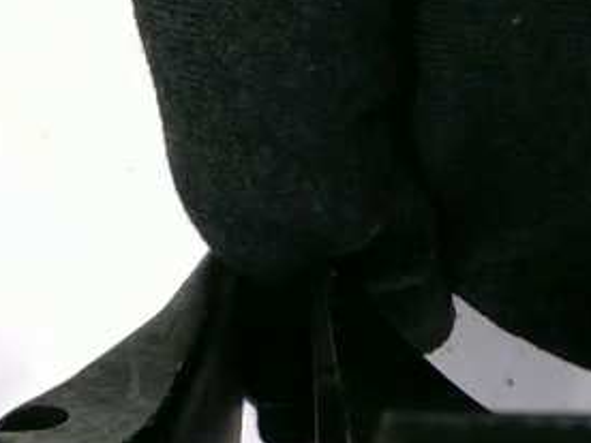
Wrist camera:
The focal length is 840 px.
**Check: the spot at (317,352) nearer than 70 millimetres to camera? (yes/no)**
no

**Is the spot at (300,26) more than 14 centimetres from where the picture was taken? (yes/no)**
no

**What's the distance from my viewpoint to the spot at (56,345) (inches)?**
9.6 inches

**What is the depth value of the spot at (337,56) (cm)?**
11.0 centimetres

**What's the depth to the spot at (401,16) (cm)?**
11.6 centimetres

